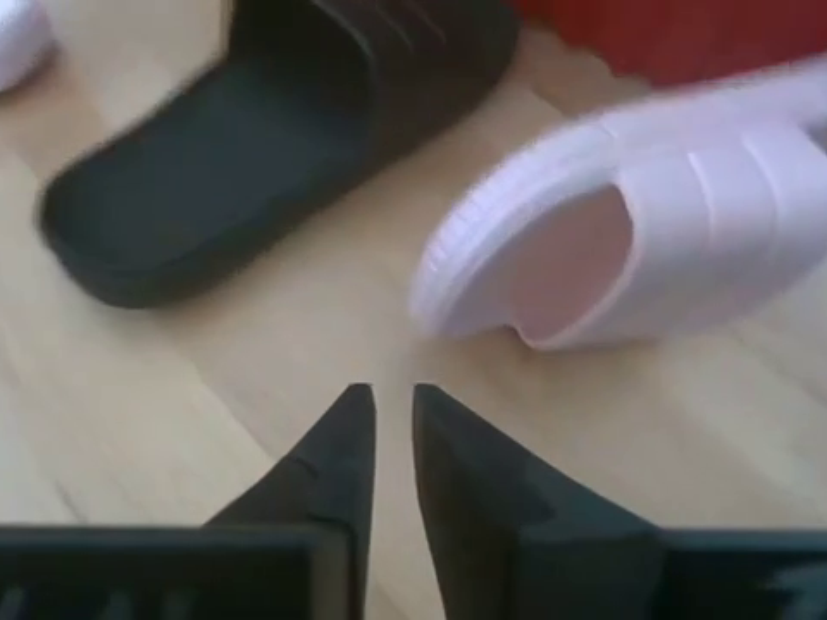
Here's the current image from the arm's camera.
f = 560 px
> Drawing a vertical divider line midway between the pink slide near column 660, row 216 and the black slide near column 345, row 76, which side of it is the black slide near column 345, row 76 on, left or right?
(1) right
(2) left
(2)
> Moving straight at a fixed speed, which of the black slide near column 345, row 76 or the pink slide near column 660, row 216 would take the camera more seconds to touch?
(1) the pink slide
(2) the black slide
(2)
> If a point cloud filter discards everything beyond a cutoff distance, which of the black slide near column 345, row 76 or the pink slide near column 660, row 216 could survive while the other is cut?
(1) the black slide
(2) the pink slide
(2)
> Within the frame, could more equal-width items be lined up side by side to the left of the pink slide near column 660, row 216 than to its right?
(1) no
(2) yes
(2)
